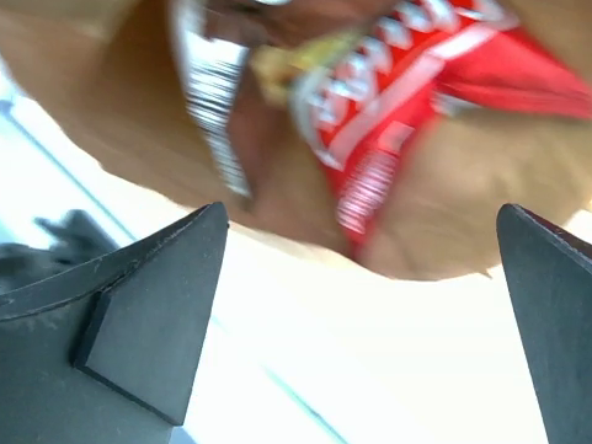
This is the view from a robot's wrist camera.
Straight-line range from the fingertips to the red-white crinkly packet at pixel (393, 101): 11.2 cm.
